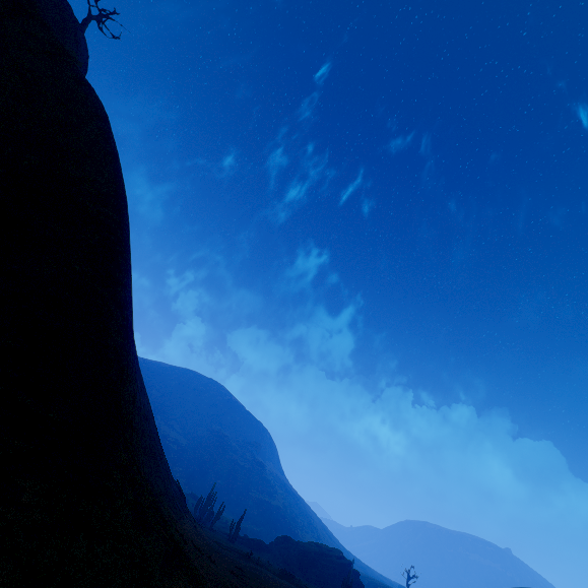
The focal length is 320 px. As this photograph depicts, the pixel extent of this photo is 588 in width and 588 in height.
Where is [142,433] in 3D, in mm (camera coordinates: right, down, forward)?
(-7776, 7176, 16807)

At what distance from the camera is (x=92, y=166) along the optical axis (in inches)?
424

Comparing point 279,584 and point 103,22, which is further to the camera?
point 103,22

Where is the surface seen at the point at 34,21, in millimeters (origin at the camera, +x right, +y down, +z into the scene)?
(-8953, -9386, 11253)

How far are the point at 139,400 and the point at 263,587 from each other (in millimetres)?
11114

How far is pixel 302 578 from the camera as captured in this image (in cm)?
4336

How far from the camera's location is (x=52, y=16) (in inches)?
679

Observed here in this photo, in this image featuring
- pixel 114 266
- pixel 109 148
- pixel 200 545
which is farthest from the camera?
pixel 200 545

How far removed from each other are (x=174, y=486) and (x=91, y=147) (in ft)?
75.1

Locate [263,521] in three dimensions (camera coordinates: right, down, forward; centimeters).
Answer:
(-716, 5431, 7768)

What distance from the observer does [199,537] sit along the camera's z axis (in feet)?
66.1

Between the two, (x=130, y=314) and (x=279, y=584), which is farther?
(x=279, y=584)

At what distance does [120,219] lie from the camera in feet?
35.2

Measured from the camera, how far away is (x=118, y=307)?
8.58m

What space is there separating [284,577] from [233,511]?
56.1 metres

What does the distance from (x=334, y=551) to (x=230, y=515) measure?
34879 mm

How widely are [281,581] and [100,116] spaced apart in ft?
101

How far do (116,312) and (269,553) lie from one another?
5619 centimetres

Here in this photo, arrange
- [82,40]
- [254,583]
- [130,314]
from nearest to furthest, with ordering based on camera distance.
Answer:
[130,314] → [254,583] → [82,40]

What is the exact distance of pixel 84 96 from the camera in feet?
37.8

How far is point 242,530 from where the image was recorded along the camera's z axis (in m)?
69.9

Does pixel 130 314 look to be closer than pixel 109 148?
Yes

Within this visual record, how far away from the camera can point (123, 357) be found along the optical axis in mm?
8616
